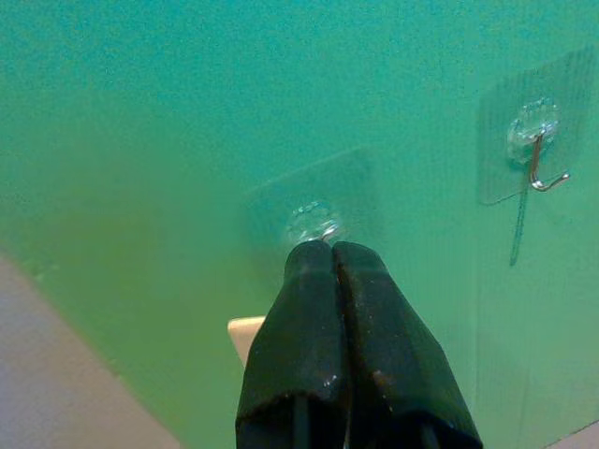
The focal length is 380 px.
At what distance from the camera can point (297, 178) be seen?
14.2 centimetres

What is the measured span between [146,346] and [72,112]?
0.320 feet

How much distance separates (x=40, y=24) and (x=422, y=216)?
150 millimetres

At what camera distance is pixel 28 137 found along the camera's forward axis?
11.1 centimetres

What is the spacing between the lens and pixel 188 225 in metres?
0.139

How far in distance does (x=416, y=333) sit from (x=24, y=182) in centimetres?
12.3

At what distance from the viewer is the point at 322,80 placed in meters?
0.128

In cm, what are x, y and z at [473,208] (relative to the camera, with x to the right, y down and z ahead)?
(7.9, -0.8, 17.5)

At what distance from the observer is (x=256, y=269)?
0.511ft

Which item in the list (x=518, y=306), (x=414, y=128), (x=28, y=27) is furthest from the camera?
(x=518, y=306)

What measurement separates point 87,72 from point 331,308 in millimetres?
99

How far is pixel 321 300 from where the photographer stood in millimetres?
67

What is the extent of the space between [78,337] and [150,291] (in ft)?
0.118

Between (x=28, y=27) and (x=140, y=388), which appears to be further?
(x=140, y=388)

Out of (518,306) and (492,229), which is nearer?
(492,229)

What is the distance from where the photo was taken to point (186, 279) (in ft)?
0.489

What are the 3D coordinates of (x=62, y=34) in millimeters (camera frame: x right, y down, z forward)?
(-66, -52, 102)

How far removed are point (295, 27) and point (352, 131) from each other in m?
0.041

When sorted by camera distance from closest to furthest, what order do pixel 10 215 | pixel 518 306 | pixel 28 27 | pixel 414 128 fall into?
pixel 28 27, pixel 10 215, pixel 414 128, pixel 518 306

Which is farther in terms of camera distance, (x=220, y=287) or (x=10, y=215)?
(x=220, y=287)

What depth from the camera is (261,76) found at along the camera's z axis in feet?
0.400

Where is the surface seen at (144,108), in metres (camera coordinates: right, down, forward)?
(-0.049, -0.036, 0.117)

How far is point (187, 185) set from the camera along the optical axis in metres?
0.132
